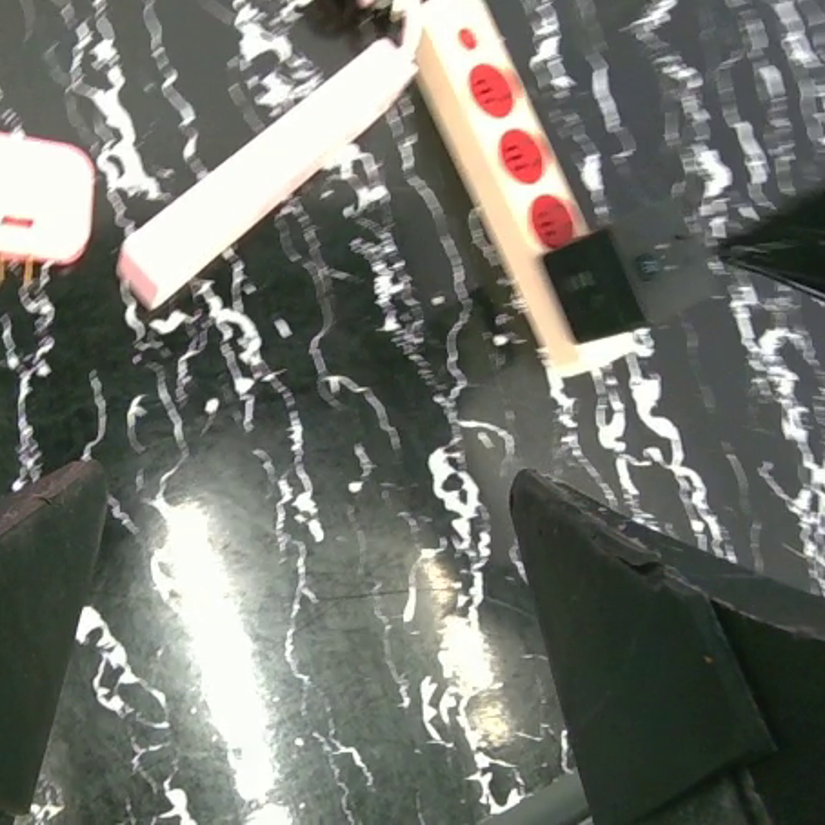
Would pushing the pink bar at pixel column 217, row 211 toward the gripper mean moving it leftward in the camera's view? No.
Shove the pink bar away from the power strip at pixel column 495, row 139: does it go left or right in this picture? Left.
